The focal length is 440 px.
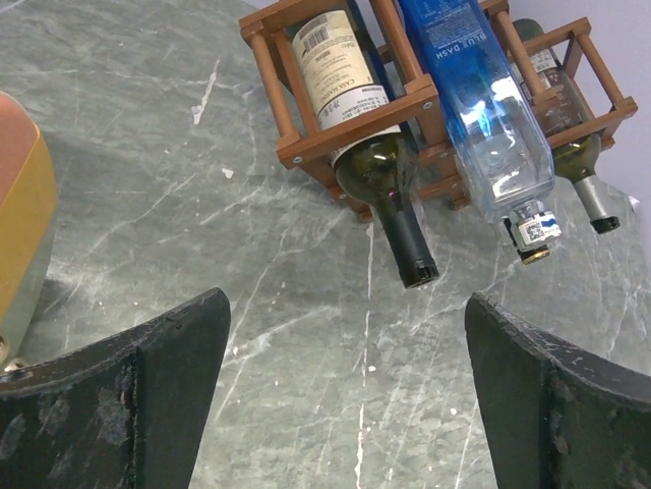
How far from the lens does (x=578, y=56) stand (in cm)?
50.9

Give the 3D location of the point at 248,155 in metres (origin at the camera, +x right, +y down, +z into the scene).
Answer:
(-0.085, -0.100, 0.505)

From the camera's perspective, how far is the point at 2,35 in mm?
443

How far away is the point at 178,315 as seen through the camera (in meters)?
0.119

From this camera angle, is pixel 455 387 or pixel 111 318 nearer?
pixel 111 318

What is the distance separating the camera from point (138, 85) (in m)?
0.482

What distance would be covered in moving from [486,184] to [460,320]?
25.5 centimetres

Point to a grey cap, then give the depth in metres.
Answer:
(593, 198), 0.501 metres

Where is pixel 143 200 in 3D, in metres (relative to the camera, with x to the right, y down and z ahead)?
(-0.172, -0.042, 0.436)

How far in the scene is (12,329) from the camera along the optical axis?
0.298 m

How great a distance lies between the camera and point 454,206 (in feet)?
2.000

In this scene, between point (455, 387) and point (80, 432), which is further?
point (455, 387)

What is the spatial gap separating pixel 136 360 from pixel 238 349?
0.336m

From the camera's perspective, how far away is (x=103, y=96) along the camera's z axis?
460 millimetres

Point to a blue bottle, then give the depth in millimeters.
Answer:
(473,92), 343 millimeters

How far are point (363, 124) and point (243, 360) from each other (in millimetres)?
240

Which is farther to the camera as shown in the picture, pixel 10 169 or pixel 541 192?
pixel 541 192

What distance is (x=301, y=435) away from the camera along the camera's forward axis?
40.8 centimetres

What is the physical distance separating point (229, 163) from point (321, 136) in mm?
197

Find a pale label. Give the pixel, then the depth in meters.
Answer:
[335, 67], 0.362 meters
